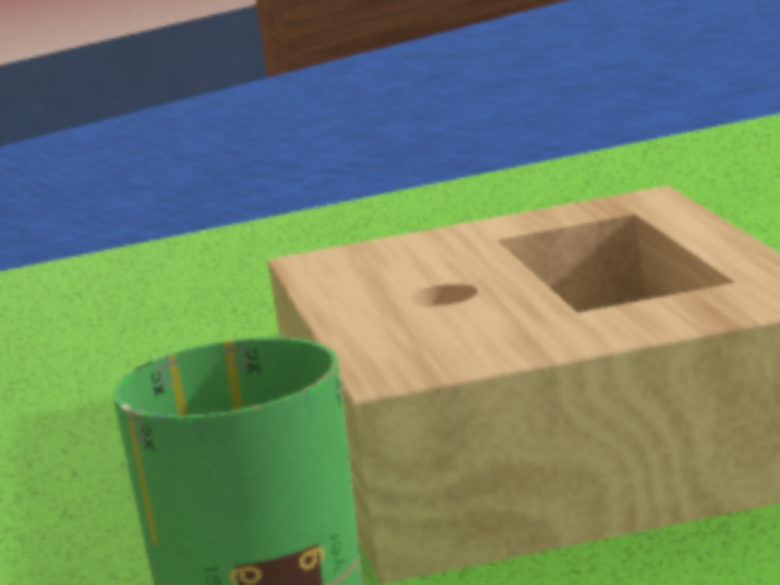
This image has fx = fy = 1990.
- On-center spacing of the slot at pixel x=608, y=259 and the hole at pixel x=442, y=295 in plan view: 4.3 centimetres
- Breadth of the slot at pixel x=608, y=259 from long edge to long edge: 3.8 centimetres
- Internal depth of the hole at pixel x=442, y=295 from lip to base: 0.5 centimetres
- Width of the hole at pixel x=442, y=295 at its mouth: 1.7 centimetres
